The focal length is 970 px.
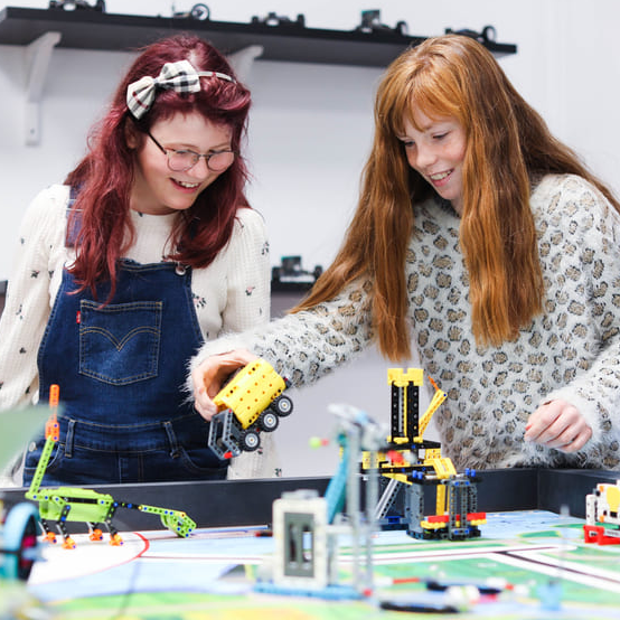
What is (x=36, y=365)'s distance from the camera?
1.57 meters

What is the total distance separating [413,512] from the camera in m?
1.18

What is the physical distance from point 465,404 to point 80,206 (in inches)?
27.6

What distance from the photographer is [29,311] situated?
5.09 ft

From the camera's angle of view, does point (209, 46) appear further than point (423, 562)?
Yes

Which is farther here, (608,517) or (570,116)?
(570,116)

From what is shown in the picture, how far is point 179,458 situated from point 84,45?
129 centimetres

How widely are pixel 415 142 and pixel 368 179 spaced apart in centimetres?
13

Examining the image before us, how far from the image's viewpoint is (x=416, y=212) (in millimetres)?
1658

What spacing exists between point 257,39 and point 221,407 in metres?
1.42

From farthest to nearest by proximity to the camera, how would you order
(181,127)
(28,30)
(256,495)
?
(28,30) → (181,127) → (256,495)

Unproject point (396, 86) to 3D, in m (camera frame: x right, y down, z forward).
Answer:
(0.13, -0.35, 1.51)

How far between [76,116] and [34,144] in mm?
131

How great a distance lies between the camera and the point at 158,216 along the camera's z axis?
1.62m

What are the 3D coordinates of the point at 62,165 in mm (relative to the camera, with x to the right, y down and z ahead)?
(-627, -366, 2441)

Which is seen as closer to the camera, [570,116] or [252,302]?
[252,302]

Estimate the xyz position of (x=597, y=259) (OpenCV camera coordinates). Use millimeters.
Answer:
(438, -78, 1487)

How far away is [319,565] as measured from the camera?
34.9 inches

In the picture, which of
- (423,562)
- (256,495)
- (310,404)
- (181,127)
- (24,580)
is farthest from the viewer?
(310,404)

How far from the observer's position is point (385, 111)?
5.03ft

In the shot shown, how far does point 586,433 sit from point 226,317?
25.3 inches

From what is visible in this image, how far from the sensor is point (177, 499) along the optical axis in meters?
1.23

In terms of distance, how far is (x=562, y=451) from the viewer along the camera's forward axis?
1.41 m
